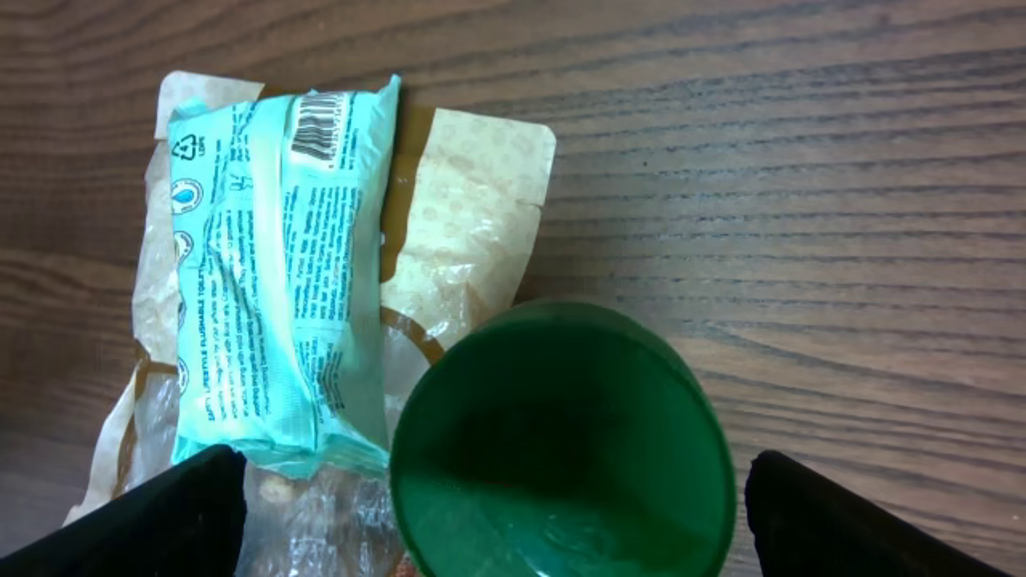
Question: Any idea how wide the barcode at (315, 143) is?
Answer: Somewhere near 1.3cm.

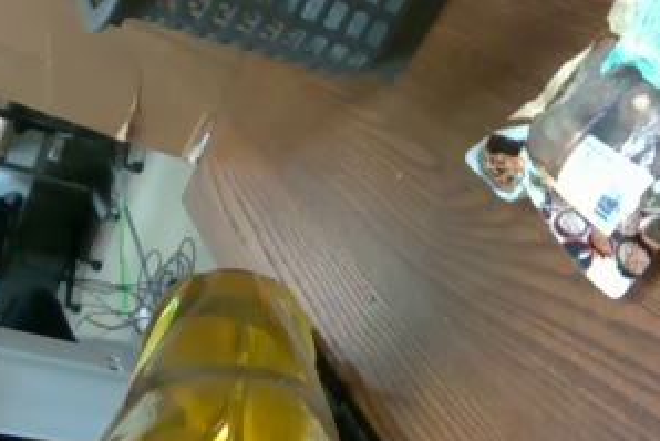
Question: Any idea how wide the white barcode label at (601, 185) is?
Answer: Somewhere near 4.9cm.

